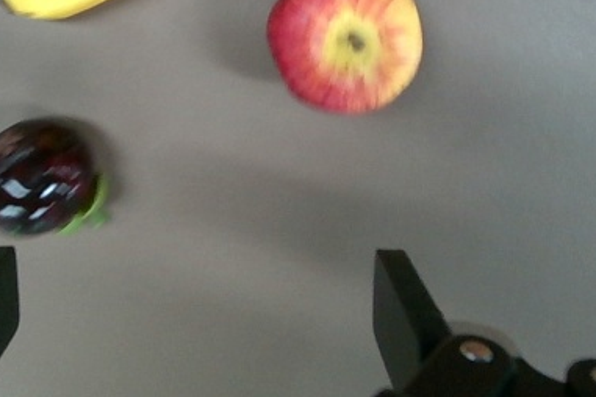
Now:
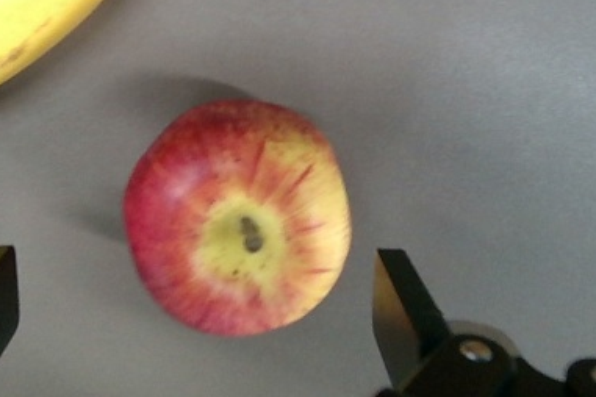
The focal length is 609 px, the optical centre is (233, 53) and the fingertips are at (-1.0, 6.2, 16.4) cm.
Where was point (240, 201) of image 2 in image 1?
[349, 17]
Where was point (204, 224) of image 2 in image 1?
[326, 32]
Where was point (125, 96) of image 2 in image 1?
out of view
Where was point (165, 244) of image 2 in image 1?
[300, 46]
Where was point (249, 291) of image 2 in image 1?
[356, 78]
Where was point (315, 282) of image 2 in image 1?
[400, 72]
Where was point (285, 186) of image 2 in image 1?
[379, 7]
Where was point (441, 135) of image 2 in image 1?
out of view
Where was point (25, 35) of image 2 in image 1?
out of view
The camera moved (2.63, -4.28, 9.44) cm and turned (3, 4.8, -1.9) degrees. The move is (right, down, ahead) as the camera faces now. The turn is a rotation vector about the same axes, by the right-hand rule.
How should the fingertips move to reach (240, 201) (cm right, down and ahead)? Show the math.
In image 1: (349, 17)
Lens distortion: small
Corrected for the turn = (349, 17) rotated by (-3, -4.8, 1.9) degrees = (297, 52)
Parallax in y = 52 − 201 = -149 px
Pixels from centre = 52 − 53 = -1 px
Depth = (focal length × move down − pixels from centre × move ahead) ÷ parallax = (609 × (-4.28) − (-1) × 9.44) ÷ (-149) = (-2606.52 − (-9.44)) ÷ (-149) = -2597.08 ÷ (-149) = 17.4 cm
Right of the camera = (x − centre x) × depth ÷ focal length = (240 − 233) × 17.4 ÷ 609 = 0.2 cm
Down from the camera = (y − centre y) × depth ÷ focal length = (201 − 53) × 17.4 ÷ 609 = 4.2 cm
Offset = (right, down, depth) − fingertips = (0.2, 4.2, 17.4) − (-1.0, 6.2, 16.4) = (1.2, -2.0, 1.0) cm
Would the fingertips close on that exact spot? no
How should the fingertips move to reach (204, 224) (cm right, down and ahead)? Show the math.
In image 1: (326, 32)
Lens distortion: small
Corrected for the turn = (326, 32) rotated by (-3, -4.8, 1.9) degrees = (274, 66)
Parallax in y = 66 − 224 = -158 px
Pixels from centre = 66 − 53 = 13 px
Depth = (focal length × move down − pixels from centre × move ahead) ÷ parallax = (609 × (-4.28) − 13 × 9.44) ÷ (-158) = (-2606.52 − 122.72) ÷ (-158) = -2729.24 ÷ (-158) = 17.3 cm
Right of the camera = (x − centre x) × depth ÷ focal length = (204 − 233) × 17.3 ÷ 609 = -0.8 cm
Down from the camera = (y − centre y) × depth ÷ focal length = (224 − 53) × 17.3 ÷ 609 = 4.9 cm
Offset = (right, down, depth) − fingertips = (-0.8, 4.9, 17.3) − (-1.0, 6.2, 16.4) = (0.2, -1.3, 0.9) cm
Would the fingertips close on that exact spot? maybe
